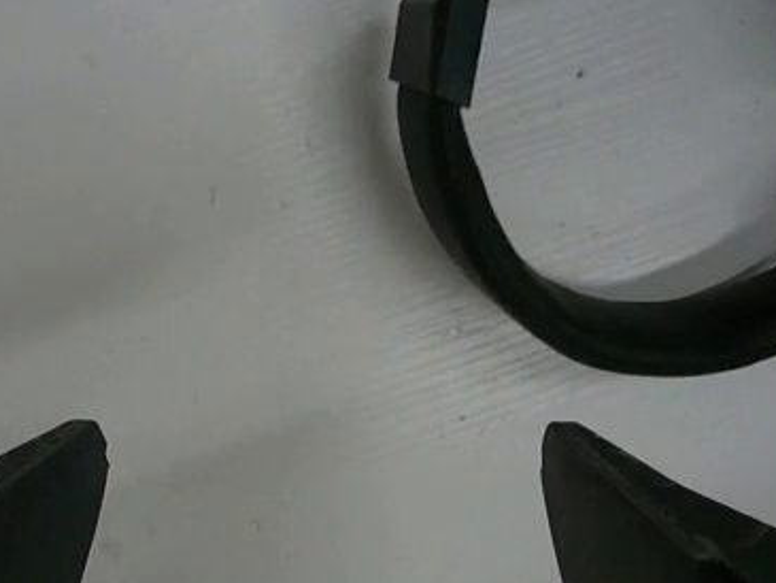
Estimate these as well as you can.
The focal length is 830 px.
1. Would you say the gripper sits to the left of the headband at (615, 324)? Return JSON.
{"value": true}
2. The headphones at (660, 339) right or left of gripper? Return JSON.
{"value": "right"}
